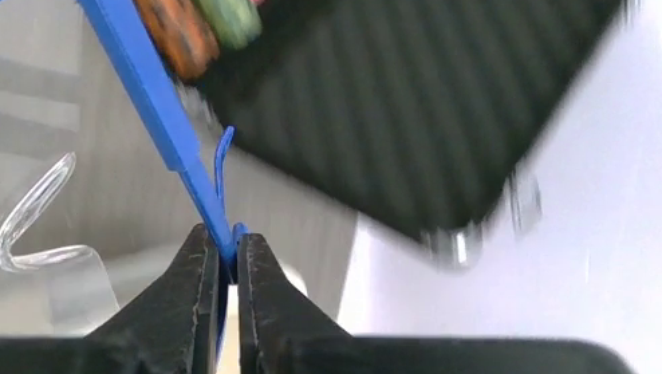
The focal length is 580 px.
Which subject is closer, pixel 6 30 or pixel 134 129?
pixel 6 30

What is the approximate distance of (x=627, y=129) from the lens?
1.666 feet

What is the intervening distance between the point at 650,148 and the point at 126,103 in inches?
16.08

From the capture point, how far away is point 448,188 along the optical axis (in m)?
0.383

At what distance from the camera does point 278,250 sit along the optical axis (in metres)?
0.554

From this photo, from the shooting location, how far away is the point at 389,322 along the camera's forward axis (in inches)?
24.65

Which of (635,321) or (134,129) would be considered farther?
(635,321)

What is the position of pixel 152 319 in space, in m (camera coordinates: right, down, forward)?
(-0.026, 0.020, 0.083)

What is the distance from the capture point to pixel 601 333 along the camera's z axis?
0.503 m

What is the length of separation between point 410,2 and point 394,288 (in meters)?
0.293

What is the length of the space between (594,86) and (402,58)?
0.182m

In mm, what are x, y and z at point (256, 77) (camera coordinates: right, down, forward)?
(-58, -85, 442)

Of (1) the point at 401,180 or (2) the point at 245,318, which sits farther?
(1) the point at 401,180

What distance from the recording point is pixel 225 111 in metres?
0.425

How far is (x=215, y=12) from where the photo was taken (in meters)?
0.408

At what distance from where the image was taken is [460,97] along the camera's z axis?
42.7cm

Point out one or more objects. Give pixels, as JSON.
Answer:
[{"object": "blue-framed clear goggles", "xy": [141, 78]}]

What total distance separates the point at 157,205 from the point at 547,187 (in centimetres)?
33.9
